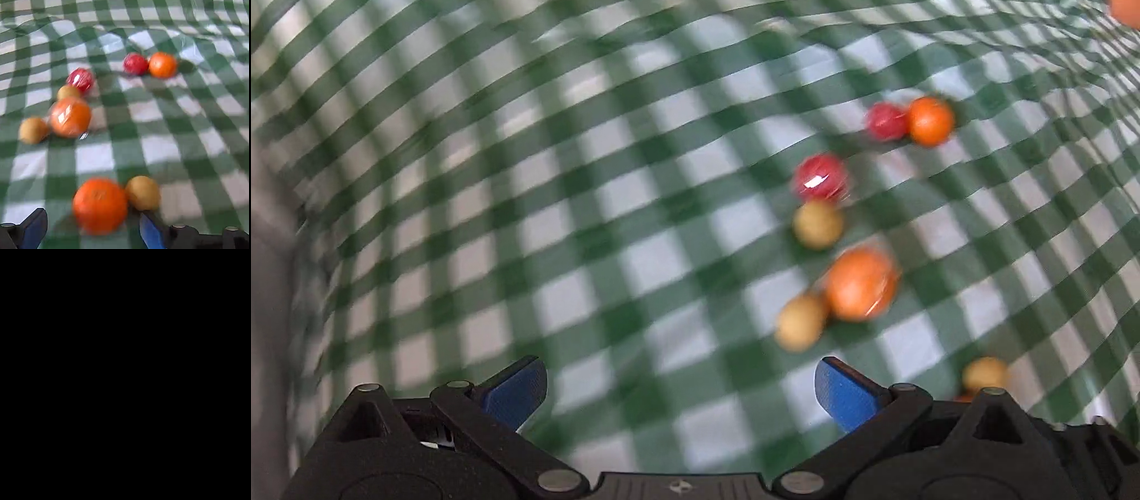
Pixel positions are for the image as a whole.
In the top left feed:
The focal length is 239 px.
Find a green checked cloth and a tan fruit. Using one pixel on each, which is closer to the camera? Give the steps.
Green checked cloth: at (239, 123), depth ≈ 22.5 cm
Tan fruit: at (142, 193), depth ≈ 15.5 cm
Depths: 15.5 < 22.5
Closer: tan fruit
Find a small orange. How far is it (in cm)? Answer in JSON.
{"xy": [162, 64], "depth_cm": 28.0}
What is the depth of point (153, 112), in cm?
24.4
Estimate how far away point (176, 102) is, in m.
0.253
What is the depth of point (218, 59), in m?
0.293
